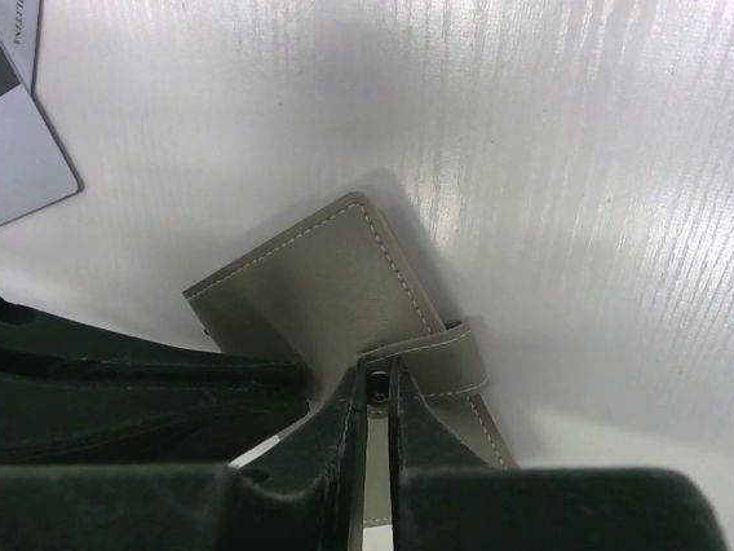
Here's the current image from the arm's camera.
Exercise: find the lateral displacement from the fingertips to the card at column 29, row 175. Report lengths in cm. -> left by 12.7 cm
How far ahead, along the approach direction, is the card at column 29, row 175 from the gripper fingers, in cm? -> around 7.4 cm
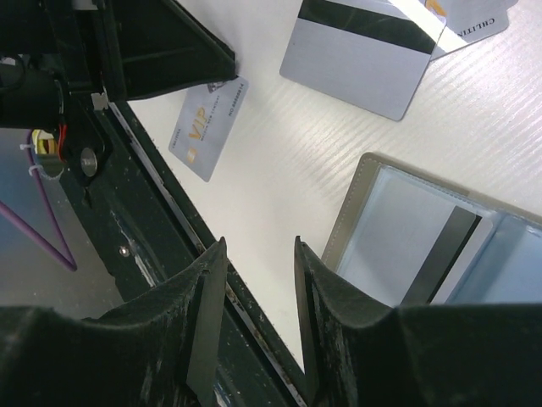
Exercise: find the lateral displacement from the fingertips to the whitish credit card at column 212, row 106. Report lengths in cm. -> left by 4.0 cm
How far ahead, along the approach direction, is the whitish credit card at column 212, row 106 from the gripper fingers, in cm? -> around 14.2 cm
